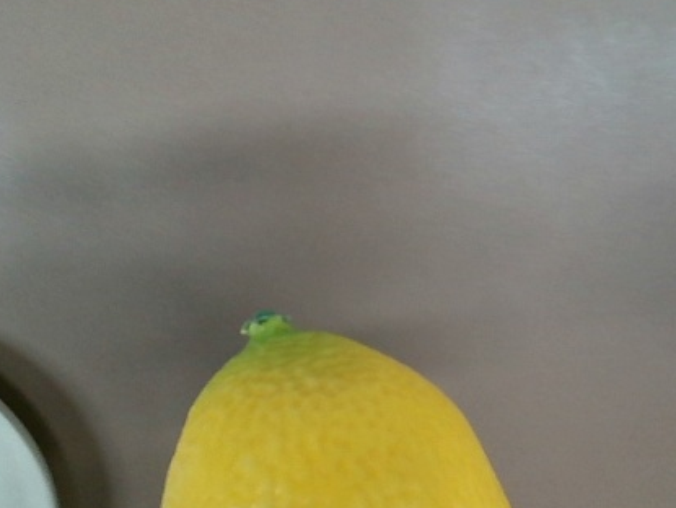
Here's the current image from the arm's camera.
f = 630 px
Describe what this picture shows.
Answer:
A yellow lemon with a green stem end rests on a plain grey-brown surface, with the edge of a pale rounded object at the lower left.
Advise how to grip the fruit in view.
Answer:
Gently, around its rounded sides
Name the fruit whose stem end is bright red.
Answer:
The lemon, but its stem end is green
From where this photo was taken, how far away is the lemon near column 341, row 500? Answer in mm. A rough figure will do. Answer in JSON.
Answer:
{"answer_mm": 96}
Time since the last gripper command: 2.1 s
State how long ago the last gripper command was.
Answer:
2.1 s
